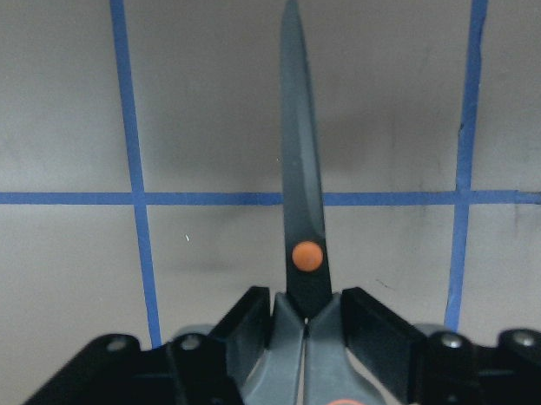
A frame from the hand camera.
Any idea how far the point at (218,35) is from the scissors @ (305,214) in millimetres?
180mm
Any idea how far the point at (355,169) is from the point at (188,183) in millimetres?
120mm
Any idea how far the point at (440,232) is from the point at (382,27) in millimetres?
147mm
